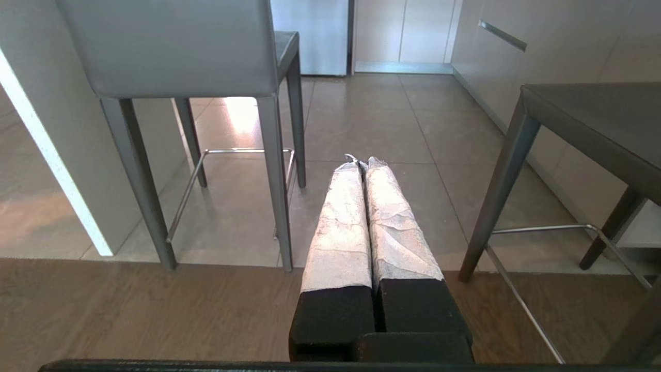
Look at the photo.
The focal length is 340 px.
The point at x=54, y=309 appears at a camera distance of 87cm.
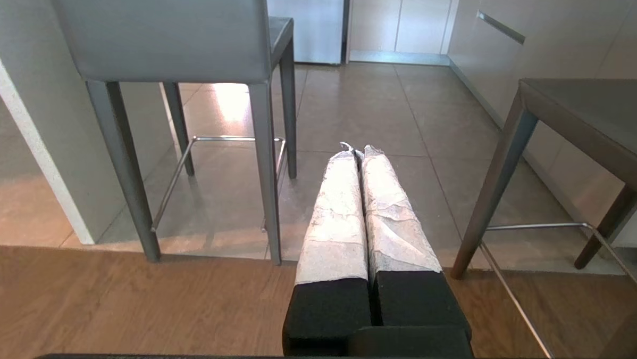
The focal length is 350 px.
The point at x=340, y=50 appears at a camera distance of 240cm.
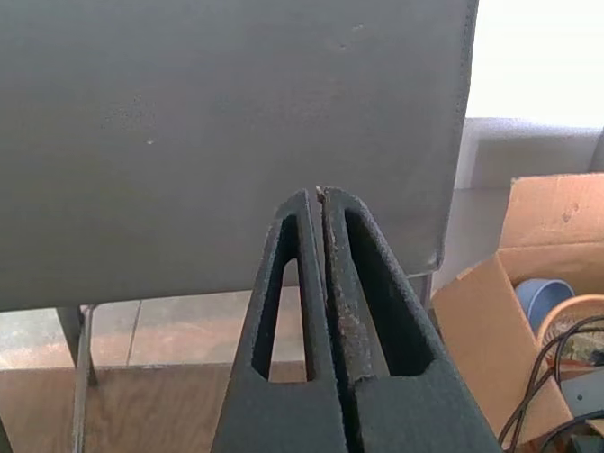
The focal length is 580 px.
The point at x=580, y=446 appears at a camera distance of 59cm.
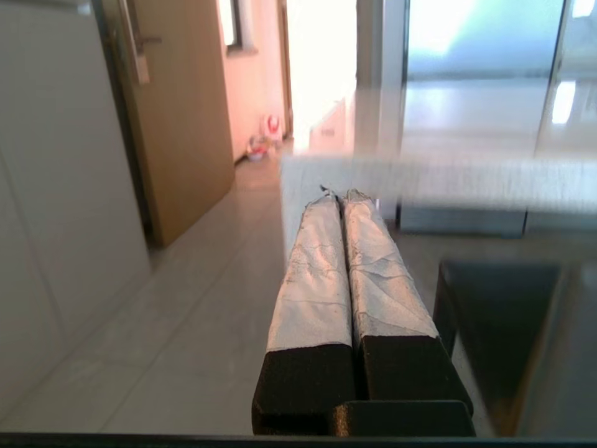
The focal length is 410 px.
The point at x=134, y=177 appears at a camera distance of 202cm.
